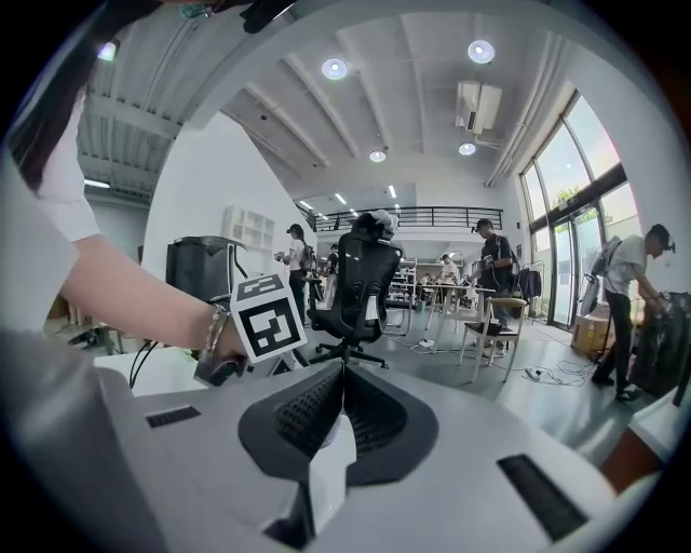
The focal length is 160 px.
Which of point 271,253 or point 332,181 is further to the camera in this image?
point 332,181

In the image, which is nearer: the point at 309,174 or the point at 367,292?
the point at 367,292

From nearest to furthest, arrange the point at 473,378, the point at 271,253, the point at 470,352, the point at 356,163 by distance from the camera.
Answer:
the point at 473,378
the point at 470,352
the point at 271,253
the point at 356,163

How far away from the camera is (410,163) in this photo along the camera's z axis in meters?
5.42

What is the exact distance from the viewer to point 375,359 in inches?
51.51

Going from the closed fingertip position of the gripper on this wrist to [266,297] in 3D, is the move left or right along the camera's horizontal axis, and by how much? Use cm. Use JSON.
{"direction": "left", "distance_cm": 7.5}

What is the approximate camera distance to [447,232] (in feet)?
16.63

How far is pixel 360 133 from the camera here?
15.424 ft

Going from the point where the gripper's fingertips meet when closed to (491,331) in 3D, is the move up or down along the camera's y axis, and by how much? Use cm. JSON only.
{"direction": "down", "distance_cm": 33.8}

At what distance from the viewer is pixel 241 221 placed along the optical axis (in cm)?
245.2

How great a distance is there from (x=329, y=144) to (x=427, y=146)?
3.65 metres

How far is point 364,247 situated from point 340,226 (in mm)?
6637

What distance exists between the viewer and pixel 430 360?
4.718ft

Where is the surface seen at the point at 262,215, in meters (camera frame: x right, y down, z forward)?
(-1.649, -1.278, 2.894)

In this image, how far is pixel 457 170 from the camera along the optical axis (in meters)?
4.86

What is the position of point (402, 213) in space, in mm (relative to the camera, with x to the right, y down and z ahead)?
(2151, -2554, 5790)

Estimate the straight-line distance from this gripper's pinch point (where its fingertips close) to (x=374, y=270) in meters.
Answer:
0.97

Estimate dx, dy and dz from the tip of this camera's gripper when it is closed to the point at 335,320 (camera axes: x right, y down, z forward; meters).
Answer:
(-0.062, 0.206, 0.912)

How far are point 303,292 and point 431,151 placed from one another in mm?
6647

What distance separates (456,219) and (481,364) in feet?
18.60

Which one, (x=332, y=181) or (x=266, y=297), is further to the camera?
(x=332, y=181)

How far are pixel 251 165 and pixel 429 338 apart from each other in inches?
170.05

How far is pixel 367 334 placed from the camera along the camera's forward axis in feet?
3.41

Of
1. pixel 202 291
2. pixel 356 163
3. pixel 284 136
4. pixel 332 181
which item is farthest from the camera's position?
pixel 332 181

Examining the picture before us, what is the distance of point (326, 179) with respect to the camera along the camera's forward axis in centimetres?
683.5

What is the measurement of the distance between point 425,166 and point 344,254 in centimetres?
685.5

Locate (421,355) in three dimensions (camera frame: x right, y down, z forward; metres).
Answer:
(0.803, 0.809, 1.547)
